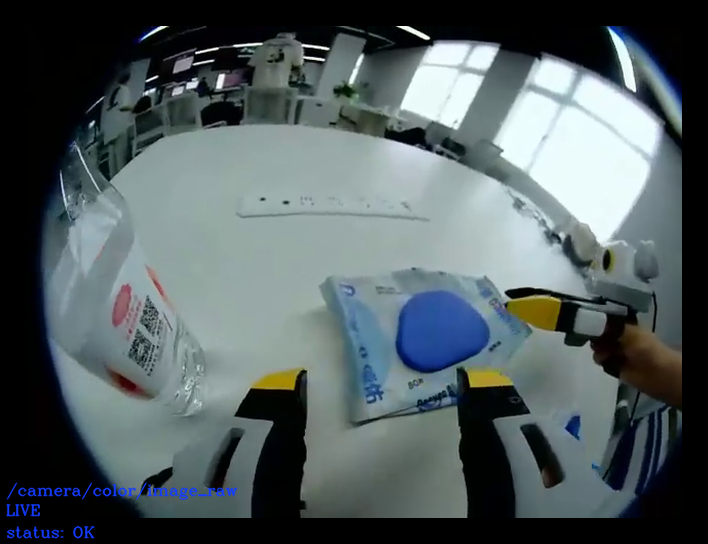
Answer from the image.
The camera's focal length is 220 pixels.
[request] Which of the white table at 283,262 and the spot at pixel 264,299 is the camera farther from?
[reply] the white table at 283,262
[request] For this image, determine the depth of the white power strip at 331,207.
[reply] 0.284 m
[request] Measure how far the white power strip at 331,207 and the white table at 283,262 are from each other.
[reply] 0.122 m
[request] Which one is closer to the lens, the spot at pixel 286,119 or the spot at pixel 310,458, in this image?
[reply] the spot at pixel 310,458
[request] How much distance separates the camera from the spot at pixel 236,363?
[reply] 0.122 m
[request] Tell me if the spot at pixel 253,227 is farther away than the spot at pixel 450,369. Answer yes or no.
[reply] yes
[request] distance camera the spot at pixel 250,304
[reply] 0.157 m
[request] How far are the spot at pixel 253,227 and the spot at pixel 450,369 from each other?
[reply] 0.250 m
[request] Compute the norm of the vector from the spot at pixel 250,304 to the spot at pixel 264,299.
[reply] 0.013 m
